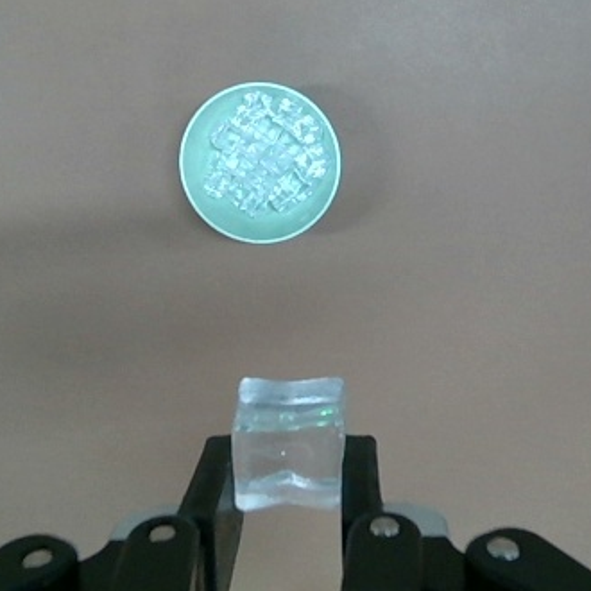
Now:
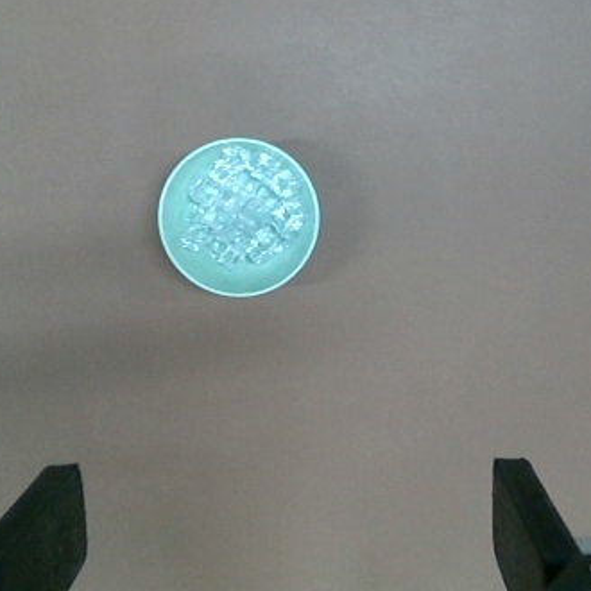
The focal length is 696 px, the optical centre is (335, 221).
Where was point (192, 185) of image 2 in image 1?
[214, 131]
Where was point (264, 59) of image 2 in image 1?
[285, 3]
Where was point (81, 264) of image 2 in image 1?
[108, 211]
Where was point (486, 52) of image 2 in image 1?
out of view
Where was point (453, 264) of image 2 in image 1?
[481, 213]
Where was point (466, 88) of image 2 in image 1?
[495, 29]
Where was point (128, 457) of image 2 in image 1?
[156, 401]
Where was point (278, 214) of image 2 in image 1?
[300, 160]
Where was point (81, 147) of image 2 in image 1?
[105, 95]
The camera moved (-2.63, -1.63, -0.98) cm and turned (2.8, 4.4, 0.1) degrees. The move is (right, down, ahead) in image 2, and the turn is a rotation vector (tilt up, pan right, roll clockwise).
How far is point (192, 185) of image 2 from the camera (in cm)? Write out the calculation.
In image 1: (214, 131)
Lens distortion: small
Corrected for the turn = (214, 131) rotated by (-2.8, -4.4, -0.1) degrees = (159, 164)
Parallax in x = 159 - 192 = -33 px
Pixels from centre = 159 - 335 = -176 px
Depth = (focal length * move right - pixels from centre * move ahead) / parallax = (696 * (-2.63) - (-176) * (-0.98)) / (-33) = (-1830.48 - 172.48) / (-33) = -2002.96 / (-33) = 60.7 cm
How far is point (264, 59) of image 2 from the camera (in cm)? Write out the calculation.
In image 1: (285, 3)
Lens distortion: small
Corrected for the turn = (285, 3) rotated by (-2.8, -4.4, -0.1) degrees = (232, 38)
Parallax in x = 232 - 264 = -32 px
Pixels from centre = 232 - 335 = -103 px
Depth = (focal length * move right - pixels from centre * move ahead) / parallax = (696 * (-2.63) - (-103) * (-0.98)) / (-32) = (-1830.48 - 100.94) / (-32) = -1931.42 / (-32) = 60.4 cm
